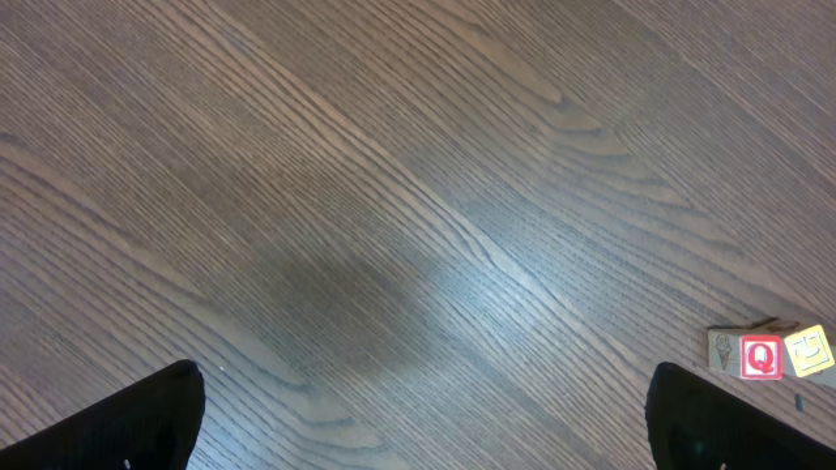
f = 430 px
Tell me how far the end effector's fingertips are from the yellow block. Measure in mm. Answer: 340
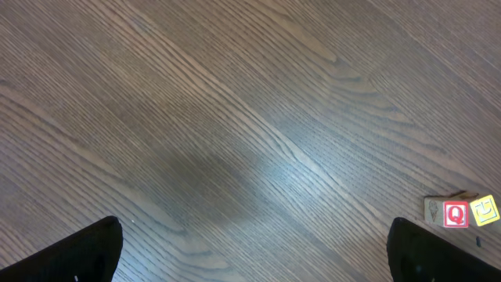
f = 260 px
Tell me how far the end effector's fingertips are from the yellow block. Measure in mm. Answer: 341
